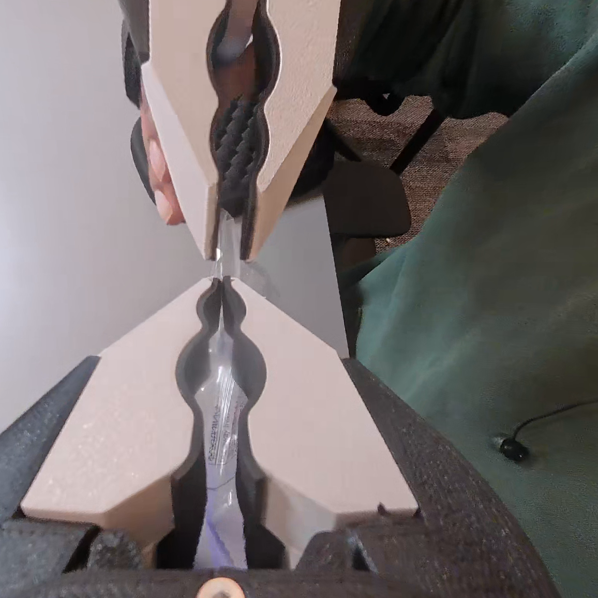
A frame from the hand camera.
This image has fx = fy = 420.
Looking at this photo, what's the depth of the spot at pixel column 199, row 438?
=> 73 mm
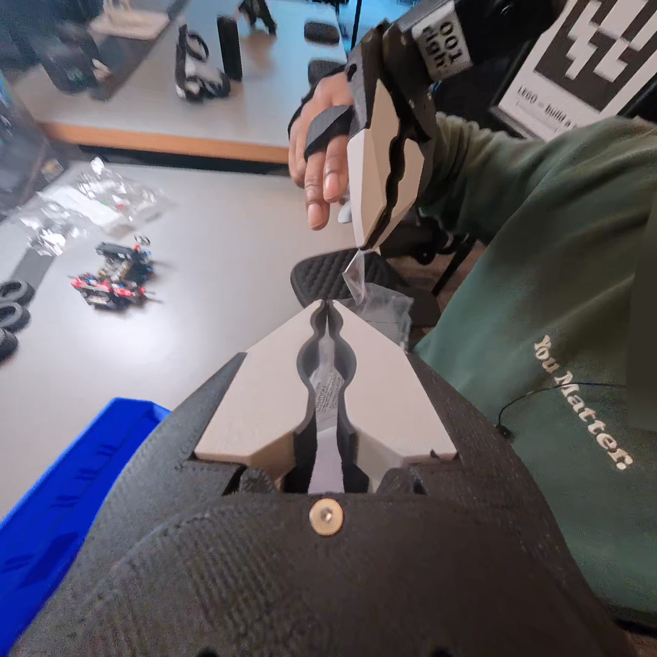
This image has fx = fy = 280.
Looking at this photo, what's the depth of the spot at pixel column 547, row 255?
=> 308 mm
